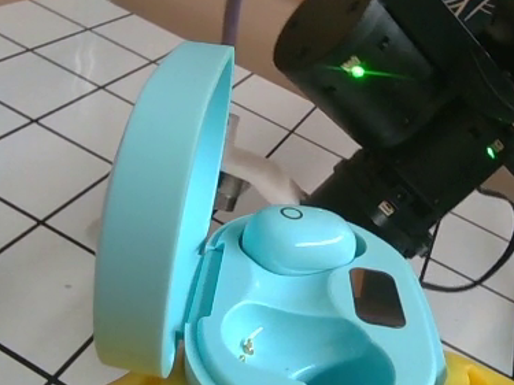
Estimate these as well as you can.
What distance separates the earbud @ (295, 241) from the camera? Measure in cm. I'd estimate 9.4cm.
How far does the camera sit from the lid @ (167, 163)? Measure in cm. 7.0cm, roughly.
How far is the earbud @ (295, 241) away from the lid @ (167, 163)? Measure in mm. About 31mm.
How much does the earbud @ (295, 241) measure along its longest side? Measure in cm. Approximately 2.0cm.
